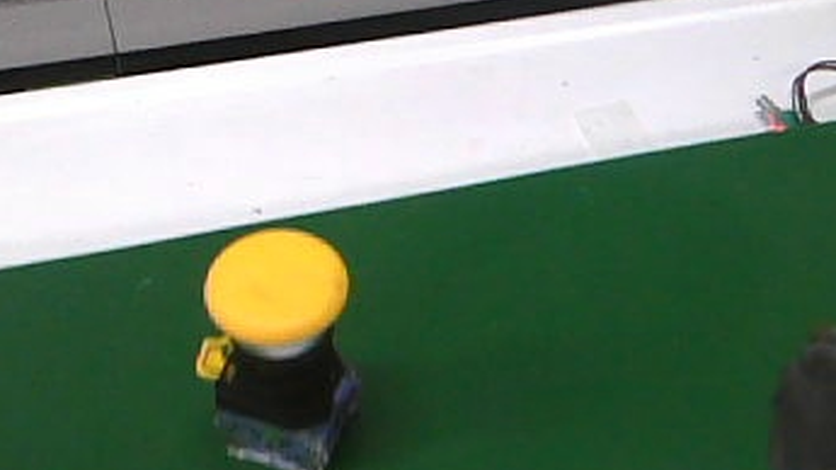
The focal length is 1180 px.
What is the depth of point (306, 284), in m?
0.32
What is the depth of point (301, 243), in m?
0.33
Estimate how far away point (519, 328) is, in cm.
39.4
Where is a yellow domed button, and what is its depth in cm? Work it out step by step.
Location: (275, 291)
Opposite edges: (204, 287), (347, 287)
Size in pixels = 347 - 204 = 143 px
Physical size ~ 3.8 cm
Distance = focal length * physical size / size in pixels = 1180 * 3.8 / 143 = 31.4 cm
